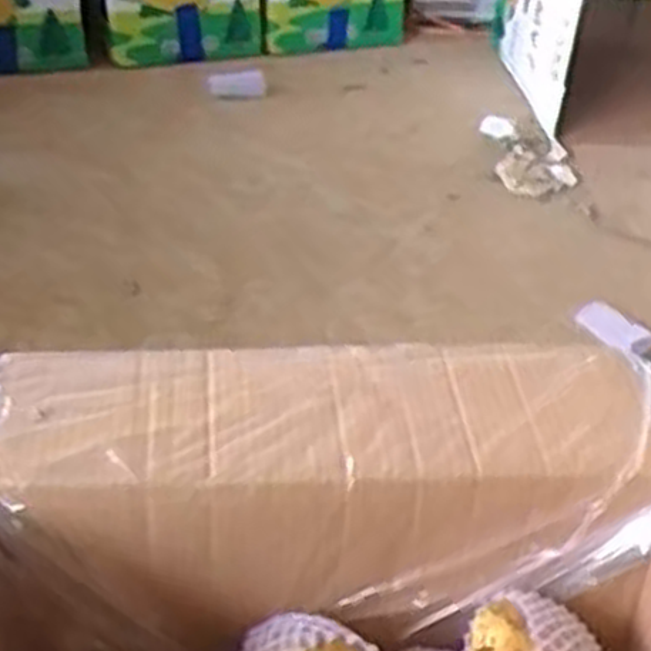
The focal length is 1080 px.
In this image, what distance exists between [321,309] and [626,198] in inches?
22.15

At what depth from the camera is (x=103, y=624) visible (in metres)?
0.68

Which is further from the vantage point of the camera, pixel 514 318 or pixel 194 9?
pixel 194 9

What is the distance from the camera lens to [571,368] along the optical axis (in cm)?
76.7

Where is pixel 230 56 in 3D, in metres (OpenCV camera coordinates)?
(-0.171, -0.483, 2.054)

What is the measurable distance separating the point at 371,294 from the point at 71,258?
0.46 m

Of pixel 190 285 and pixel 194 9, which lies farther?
pixel 194 9

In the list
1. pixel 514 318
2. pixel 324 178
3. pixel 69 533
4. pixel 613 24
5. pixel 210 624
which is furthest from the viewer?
pixel 613 24

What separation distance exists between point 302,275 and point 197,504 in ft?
3.11

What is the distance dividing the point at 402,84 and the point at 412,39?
0.666 feet

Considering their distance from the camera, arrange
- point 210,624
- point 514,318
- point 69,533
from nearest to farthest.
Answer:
point 69,533, point 210,624, point 514,318

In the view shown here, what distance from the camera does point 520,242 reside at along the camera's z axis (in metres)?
1.66

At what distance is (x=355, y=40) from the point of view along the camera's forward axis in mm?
2078

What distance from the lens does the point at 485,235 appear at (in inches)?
66.38

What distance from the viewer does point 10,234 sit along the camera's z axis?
171.0 centimetres

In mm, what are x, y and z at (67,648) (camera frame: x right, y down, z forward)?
(-166, 208, 686)

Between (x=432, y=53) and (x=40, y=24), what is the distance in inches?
28.21

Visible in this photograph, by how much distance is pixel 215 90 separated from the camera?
198.1 centimetres

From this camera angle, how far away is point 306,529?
2.166 feet

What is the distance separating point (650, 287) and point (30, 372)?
107.1 centimetres

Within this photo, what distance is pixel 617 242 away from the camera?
5.446ft

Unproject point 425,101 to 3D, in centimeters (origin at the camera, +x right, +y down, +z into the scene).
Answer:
(18.3, -40.2, 202.8)

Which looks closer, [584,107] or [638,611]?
[638,611]
